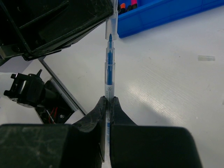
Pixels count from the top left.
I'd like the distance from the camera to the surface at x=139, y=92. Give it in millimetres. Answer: 363mm
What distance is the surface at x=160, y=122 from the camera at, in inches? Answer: 12.2in
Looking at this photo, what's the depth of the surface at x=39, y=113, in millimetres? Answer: 490mm
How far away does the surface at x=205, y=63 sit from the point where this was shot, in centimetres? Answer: 32.1cm
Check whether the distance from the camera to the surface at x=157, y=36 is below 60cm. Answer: yes
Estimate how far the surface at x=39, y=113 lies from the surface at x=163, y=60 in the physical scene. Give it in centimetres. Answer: 45.3cm
